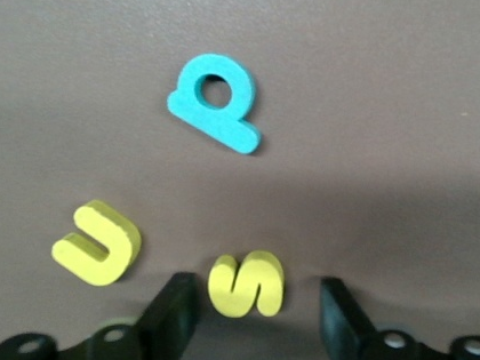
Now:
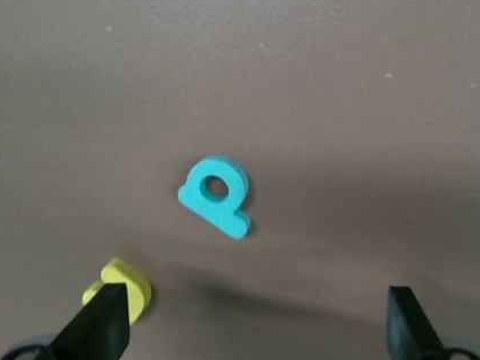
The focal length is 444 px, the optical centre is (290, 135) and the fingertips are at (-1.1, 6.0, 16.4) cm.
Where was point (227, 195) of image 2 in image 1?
[230, 98]
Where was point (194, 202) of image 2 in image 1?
[189, 111]
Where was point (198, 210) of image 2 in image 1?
[194, 121]
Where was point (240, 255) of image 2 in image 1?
[249, 179]
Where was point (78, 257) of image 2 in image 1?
[47, 202]
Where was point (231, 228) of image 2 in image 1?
[237, 140]
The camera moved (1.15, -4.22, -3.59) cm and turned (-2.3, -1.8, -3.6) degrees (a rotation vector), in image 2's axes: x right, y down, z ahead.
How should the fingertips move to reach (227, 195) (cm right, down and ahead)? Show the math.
Same point in image 1: (230, 98)
Lens distortion: small
Corrected for the turn = (230, 98) rotated by (2.3, 1.8, 3.6) degrees = (247, 77)
Parallax in y = 77 - 195 = -118 px
Pixels from centre = 77 - 135 = -58 px
Depth = (focal length × move down - pixels from centre × move ahead) / parallax = (444 × (-4.22) - (-58) × (-3.59)) / (-118) = (-1873.68 - 208.22) / (-118) = -2081.9 / (-118) = 17.6 cm
Right of the camera = (x - centre x) × depth / focal length = (227 - 290) × 17.6 / 444 = -2.5 cm
Down from the camera = (y - centre y) × depth / focal length = (195 - 135) × 17.6 / 444 = 2.4 cm
Offset = (right, down, depth) - fingertips = (-2.5, 2.4, 17.6) - (-1.1, 6.0, 16.4) = (-1.4, -3.6, 1.2) cm
Between the fingers? no
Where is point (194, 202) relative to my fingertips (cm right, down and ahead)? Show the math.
Same point in image 1: (189, 111)
Lens distortion: small
Corrected for the turn = (189, 111) rotated by (2.3, 1.8, 3.6) degrees = (206, 87)
Parallax in y = 87 - 202 = -115 px
Pixels from centre = 87 - 135 = -48 px
Depth = (focal length × move down - pixels from centre × move ahead) / parallax = (444 × (-4.22) - (-48) × (-3.59)) / (-115) = (-1873.68 - 172.32) / (-115) = -2046 / (-115) = 17.8 cm
Right of the camera = (x - centre x) × depth / focal length = (194 - 290) × 17.8 / 444 = -3.8 cm
Down from the camera = (y - centre y) × depth / focal length = (202 - 135) × 17.8 / 444 = 2.7 cm
Offset = (right, down, depth) - fingertips = (-3.8, 2.7, 17.8) - (-1.1, 6.0, 16.4) = (-2.7, -3.3, 1.4) cm
Between the fingers? no
